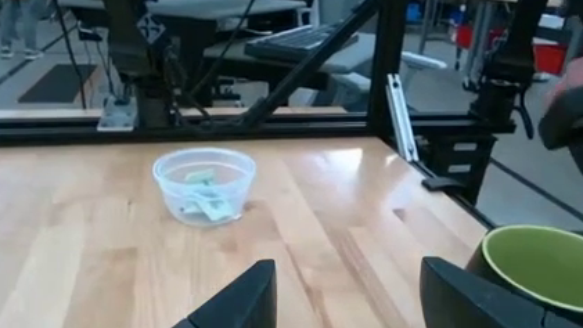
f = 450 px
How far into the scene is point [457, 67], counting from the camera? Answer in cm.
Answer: about 390.2 cm
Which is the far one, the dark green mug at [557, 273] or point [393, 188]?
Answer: point [393, 188]
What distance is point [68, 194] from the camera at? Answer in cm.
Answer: about 51.9 cm
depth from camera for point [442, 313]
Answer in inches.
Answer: about 3.5 in
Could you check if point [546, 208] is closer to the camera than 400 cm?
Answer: yes
